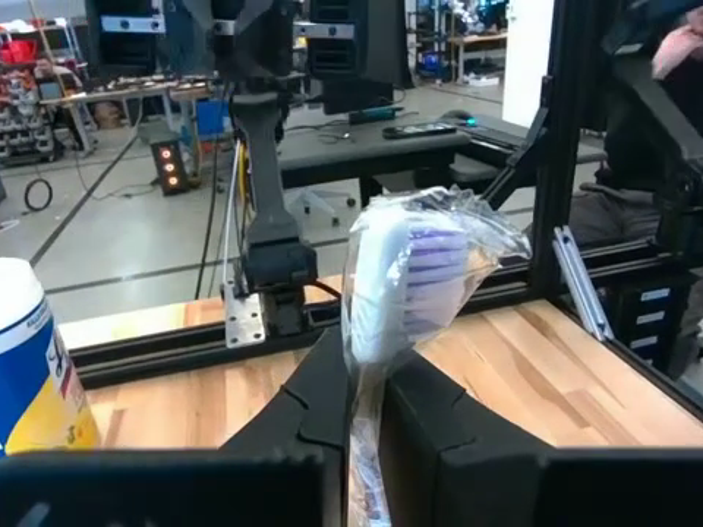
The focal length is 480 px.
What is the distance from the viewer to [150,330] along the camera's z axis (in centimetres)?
70.2

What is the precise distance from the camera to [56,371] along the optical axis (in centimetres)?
43.3

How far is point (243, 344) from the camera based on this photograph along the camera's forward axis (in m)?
0.64

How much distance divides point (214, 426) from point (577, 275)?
0.52 metres

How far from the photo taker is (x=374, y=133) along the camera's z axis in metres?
1.35

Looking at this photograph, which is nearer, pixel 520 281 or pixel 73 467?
pixel 73 467

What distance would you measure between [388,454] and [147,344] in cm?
65.0

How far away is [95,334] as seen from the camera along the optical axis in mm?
703

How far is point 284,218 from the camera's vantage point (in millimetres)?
610

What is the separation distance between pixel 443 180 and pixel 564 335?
73.4cm

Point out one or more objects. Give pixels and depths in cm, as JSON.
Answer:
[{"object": "wrapped toothbrush", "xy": [404, 286], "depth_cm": 7.5}]

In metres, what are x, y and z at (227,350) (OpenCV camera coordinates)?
(-0.171, 0.120, 0.638)

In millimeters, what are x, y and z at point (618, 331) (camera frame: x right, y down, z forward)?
(434, 112, 804)

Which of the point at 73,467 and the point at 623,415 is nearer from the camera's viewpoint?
the point at 73,467

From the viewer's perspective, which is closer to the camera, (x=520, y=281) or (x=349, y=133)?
(x=520, y=281)

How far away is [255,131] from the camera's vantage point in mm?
619

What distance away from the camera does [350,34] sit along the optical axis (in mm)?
341

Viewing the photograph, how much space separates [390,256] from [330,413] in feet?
0.08
